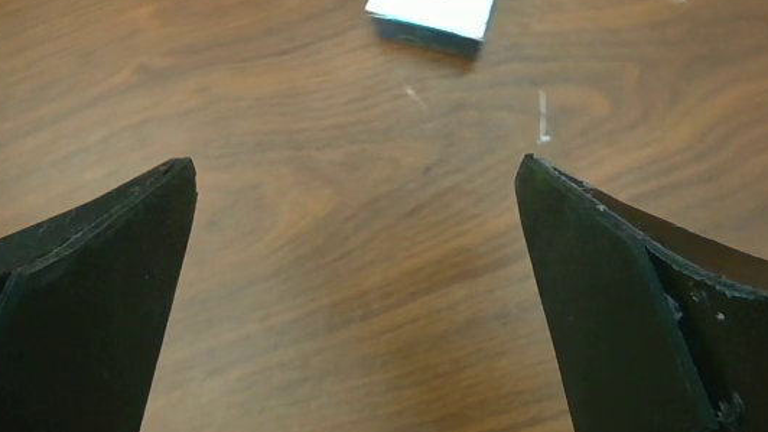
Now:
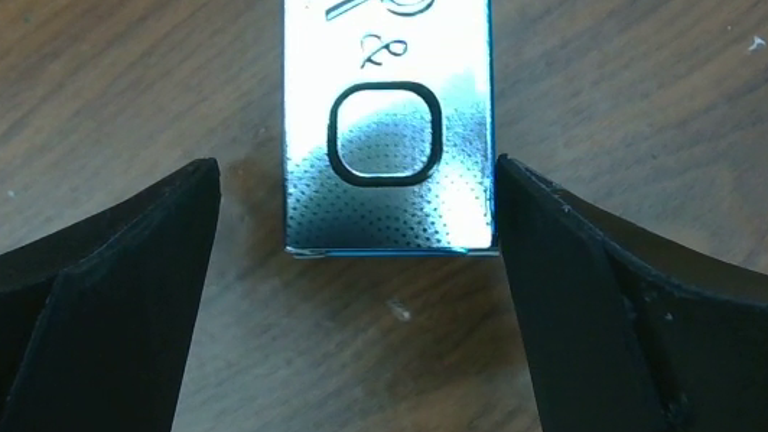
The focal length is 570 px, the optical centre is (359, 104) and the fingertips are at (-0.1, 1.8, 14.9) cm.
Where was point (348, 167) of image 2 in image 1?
out of view
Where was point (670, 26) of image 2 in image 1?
out of view
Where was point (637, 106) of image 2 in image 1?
[591, 13]
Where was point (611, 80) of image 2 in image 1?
out of view
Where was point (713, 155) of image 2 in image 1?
[630, 56]
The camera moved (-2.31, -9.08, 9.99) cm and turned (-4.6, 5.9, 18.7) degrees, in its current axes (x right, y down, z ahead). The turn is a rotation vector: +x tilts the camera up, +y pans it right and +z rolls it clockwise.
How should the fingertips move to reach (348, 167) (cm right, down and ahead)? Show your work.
Match in image 1: out of view, so can't triangulate
Estimated depth ≈ 12.6 cm
Right of the camera = (x - centre x) · depth / focal length = (348 - 359) · 12.6 / 570 = -0.2 cm
Down from the camera = (y - centre y) · depth / focal length = (167 - 104) · 12.6 / 570 = 1.4 cm
Offset = (right, down, depth) - fingertips = (-0.2, 1.4, 12.6) - (-0.1, 1.8, 14.9) = (-0.1, -0.4, -2.3) cm
Between the fingers? no
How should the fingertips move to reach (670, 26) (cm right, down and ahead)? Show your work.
Match in image 1: out of view, so can't triangulate
Estimated depth ≈ 16.4 cm
Right of the camera ≈ 9.1 cm
Down from the camera ≈ -2.3 cm
Offset = (right, down, depth) - fingertips = (9.1, -2.3, 16.4) - (-0.1, 1.8, 14.9) = (9.2, -4.1, 1.5) cm
Between the fingers? no
